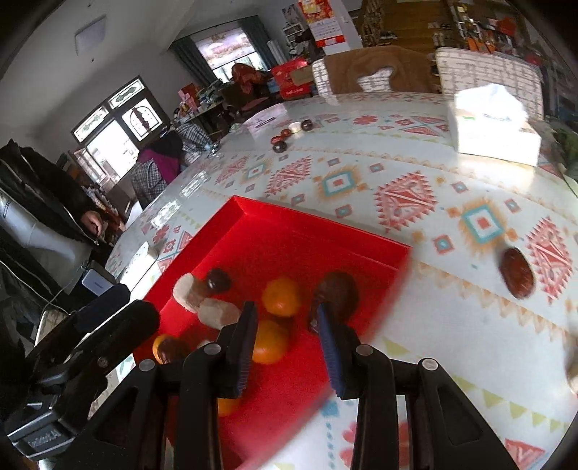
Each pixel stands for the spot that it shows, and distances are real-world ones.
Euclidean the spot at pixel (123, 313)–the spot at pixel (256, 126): 68.8cm
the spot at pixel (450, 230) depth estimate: 16.3cm
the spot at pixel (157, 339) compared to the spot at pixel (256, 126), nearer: the spot at pixel (157, 339)
